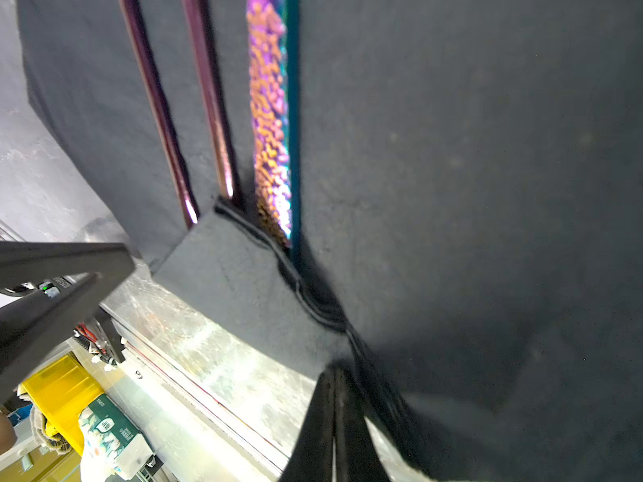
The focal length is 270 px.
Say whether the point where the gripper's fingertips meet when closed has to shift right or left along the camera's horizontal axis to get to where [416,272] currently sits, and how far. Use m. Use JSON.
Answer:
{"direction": "right", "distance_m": 0.018}

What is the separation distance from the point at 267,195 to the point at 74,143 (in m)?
0.108

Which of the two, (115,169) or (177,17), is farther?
(115,169)

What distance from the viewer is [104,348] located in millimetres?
318

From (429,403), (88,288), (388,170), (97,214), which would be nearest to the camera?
(388,170)

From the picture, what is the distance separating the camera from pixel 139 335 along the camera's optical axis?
0.805ft

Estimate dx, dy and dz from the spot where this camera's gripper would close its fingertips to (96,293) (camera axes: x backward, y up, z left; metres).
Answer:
(-0.046, 0.023, 0.116)

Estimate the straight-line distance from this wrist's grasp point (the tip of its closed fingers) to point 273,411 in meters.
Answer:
0.072

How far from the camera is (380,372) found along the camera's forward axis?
3.18 inches

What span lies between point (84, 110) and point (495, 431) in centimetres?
16.3

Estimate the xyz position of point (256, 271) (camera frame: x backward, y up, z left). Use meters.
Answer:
(-0.087, -0.009, 0.020)

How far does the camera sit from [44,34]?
0.306ft

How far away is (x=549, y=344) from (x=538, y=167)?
3.4cm

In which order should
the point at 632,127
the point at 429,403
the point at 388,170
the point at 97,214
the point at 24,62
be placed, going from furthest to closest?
the point at 97,214 → the point at 24,62 → the point at 429,403 → the point at 388,170 → the point at 632,127

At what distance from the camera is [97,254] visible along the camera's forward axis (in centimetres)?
13.6

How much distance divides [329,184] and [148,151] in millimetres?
69

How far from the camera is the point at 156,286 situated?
0.165 meters

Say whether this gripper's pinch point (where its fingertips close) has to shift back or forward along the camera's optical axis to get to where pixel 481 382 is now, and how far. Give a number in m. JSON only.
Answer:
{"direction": "back", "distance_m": 0.032}

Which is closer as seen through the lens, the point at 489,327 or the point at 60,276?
the point at 489,327

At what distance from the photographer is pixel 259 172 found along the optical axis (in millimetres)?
70

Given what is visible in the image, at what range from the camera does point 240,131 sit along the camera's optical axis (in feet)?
0.225

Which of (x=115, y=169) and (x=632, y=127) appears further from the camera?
(x=115, y=169)

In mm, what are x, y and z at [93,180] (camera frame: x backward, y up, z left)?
(-132, 27, 107)

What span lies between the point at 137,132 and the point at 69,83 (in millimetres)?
35

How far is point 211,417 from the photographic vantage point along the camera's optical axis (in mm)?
241

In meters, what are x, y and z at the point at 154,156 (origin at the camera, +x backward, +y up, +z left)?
(-0.093, 0.027, 0.055)

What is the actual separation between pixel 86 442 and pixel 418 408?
29.91 inches
